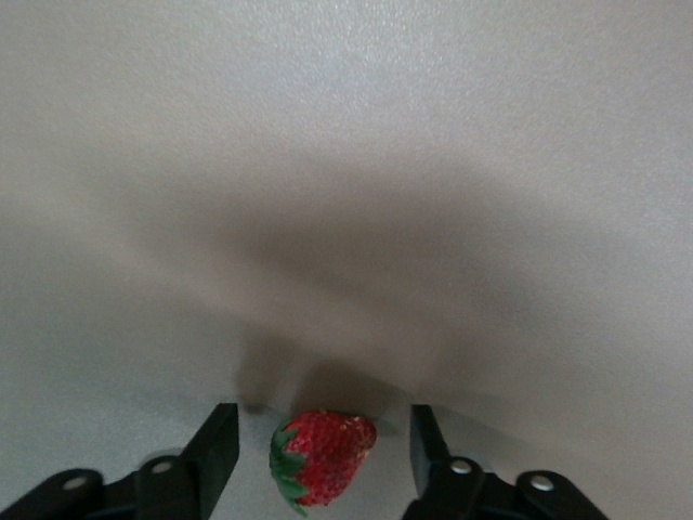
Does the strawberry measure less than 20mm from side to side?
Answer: No
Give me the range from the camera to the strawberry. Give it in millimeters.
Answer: 133
